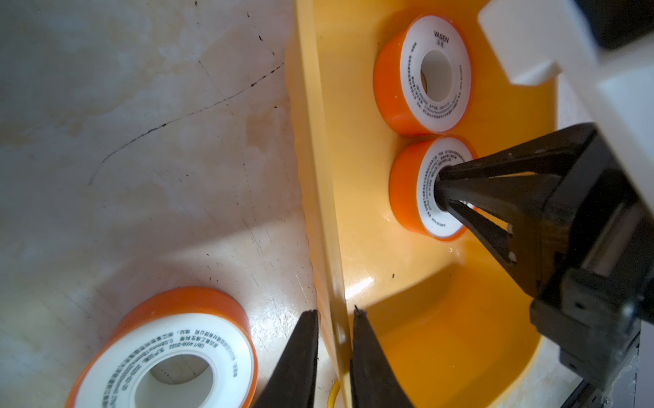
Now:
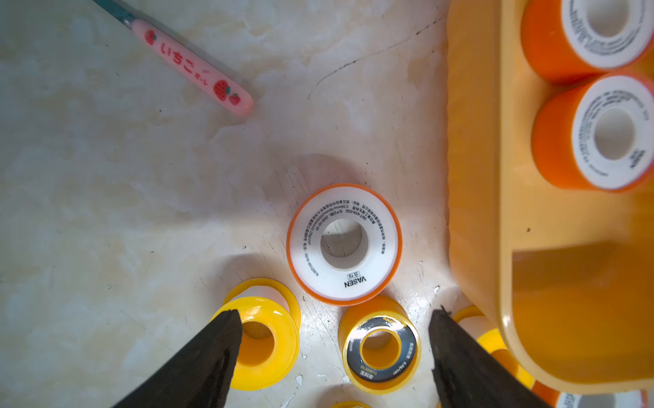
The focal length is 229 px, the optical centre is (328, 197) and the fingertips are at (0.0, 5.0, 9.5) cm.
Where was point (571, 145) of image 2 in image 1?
[416, 203]
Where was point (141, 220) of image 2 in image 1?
out of view
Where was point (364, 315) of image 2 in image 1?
out of view
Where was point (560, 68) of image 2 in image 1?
[406, 127]
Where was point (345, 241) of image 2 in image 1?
[192, 360]
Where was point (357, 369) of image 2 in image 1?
out of view
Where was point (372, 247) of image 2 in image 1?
[219, 374]
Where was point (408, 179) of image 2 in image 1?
[266, 258]
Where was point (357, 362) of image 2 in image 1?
out of view
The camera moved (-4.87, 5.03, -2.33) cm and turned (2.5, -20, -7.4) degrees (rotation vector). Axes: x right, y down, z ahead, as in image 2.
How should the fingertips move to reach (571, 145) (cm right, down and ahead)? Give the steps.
In image 1: (416, 203)
Lens distortion: small
Without the rotation = (416, 203) rotated by (-2.5, 20, 7.4) degrees = (525, 236)
Disparity in y = 236 - 145 = 91 px
Pixels from centre = 236 - 197 = 39 px
Depth = (focal length * move down - pixels from centre * move ahead) / disparity = (229 * 5.03 - 39 * (-2.33)) / 91 = (1151.87 - (-90.87)) / 91 = 1242.74 / 91 = 13.7 cm
Right of the camera: about 14.6 cm
Down from the camera: about -2.9 cm
From the fingertips = (right, down, depth) - fingertips = (14.6, -2.9, 13.7) - (0.0, 5.0, 9.5) = (14.6, -7.9, 4.2) cm
Between the fingers? no
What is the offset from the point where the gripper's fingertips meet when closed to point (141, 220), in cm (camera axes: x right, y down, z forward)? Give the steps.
In image 1: out of view, so can't triangulate
Depth: about 15.1 cm
Right of the camera = (x - centre x) * depth / focal length = (141 - 328) * 15.1 / 229 = -12.3 cm
Down from the camera = (y - centre y) * depth / focal length = (220 - 197) * 15.1 / 229 = 1.5 cm
From the fingertips = (right, down, depth) - fingertips = (-12.3, 1.5, 15.1) - (0.0, 5.0, 9.5) = (-12.3, -3.5, 5.6) cm
Between the fingers? no
